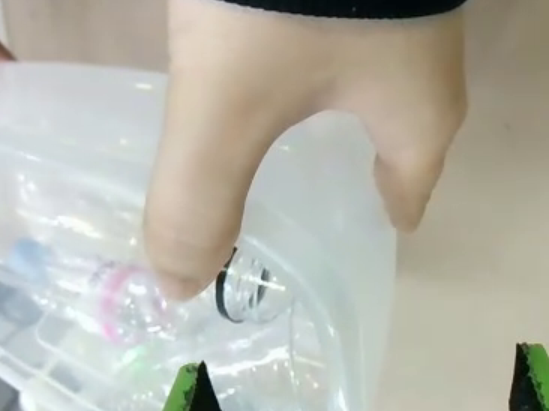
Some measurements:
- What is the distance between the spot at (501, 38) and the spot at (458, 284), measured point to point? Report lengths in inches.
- I'd say 7 in.
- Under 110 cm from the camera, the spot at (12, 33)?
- Yep.
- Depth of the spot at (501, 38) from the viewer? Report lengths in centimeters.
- 28 cm.
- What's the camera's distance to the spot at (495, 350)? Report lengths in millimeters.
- Estimated at 402 mm.
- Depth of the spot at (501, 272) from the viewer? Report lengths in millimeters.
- About 360 mm.
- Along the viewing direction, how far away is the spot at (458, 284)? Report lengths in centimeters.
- Estimated at 38 cm.
